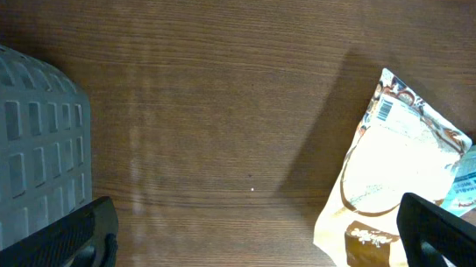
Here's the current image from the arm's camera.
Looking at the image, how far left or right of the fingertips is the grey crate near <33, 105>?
Maybe 17.1 centimetres to the left.
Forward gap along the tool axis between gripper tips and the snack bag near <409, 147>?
Approx. 19.5 centimetres.
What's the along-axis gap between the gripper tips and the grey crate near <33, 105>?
12.2 centimetres ahead.
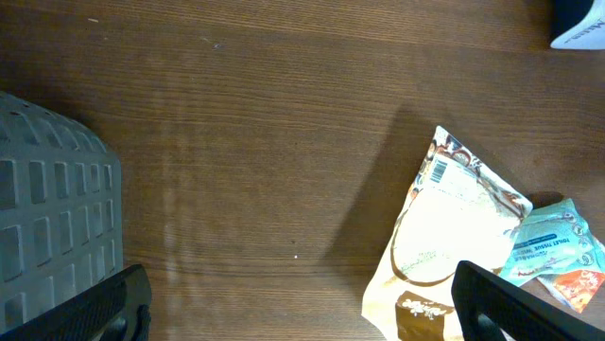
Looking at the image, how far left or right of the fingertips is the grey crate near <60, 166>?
Maybe 17.1 centimetres to the left.
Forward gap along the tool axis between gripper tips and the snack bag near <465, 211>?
Approx. 19.5 centimetres.
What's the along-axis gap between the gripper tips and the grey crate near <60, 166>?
12.2 centimetres ahead.
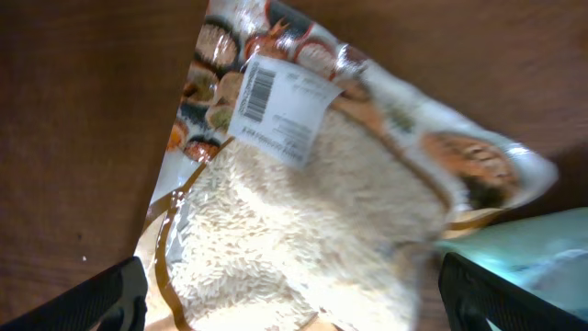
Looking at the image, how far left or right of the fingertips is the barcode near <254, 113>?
Maybe 1.7 centimetres to the left.
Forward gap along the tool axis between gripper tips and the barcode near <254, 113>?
Approx. 5.6 centimetres.
